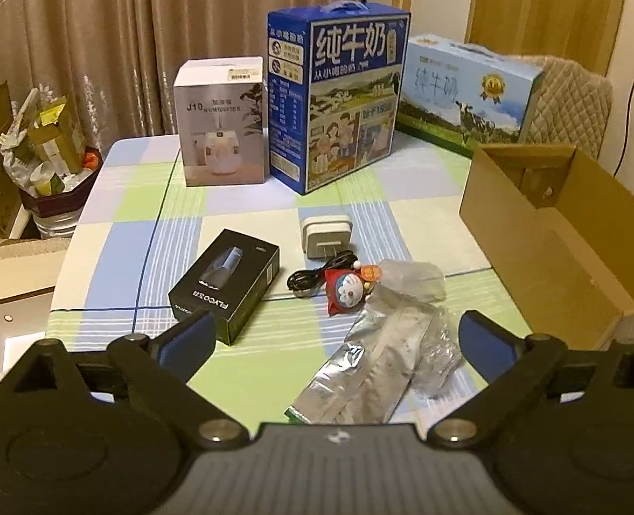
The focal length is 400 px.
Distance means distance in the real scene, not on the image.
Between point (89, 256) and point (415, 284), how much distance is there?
453 millimetres

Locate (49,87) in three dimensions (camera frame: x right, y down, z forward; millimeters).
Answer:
(-1141, -675, 1311)

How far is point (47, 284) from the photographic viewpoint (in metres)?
0.803

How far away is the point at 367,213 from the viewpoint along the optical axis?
2.029 ft

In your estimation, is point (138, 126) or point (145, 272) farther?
point (138, 126)

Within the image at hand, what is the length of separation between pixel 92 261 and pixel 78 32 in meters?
1.278

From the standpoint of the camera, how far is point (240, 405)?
0.382m

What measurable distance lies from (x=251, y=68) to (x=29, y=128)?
2.692ft

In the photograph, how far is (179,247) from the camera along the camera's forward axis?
0.542 metres

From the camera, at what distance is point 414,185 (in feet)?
2.227

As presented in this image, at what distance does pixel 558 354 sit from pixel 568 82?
1.021 metres

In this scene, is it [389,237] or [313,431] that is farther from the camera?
[389,237]

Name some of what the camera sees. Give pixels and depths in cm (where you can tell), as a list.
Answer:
- open cardboard box (581, 248)
- red cartoon toy (347, 295): 45.6 cm
- silver foil pouch (366, 372): 36.3 cm
- black cable (309, 279)
- white charger (326, 235): 50.0 cm
- black box (225, 286): 43.9 cm

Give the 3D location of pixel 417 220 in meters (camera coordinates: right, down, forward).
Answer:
(0.155, -0.056, 0.607)

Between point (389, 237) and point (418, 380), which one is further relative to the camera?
point (389, 237)

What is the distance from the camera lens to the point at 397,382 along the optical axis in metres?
0.362

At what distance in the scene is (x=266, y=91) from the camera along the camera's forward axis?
0.579m

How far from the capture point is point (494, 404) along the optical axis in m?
0.068
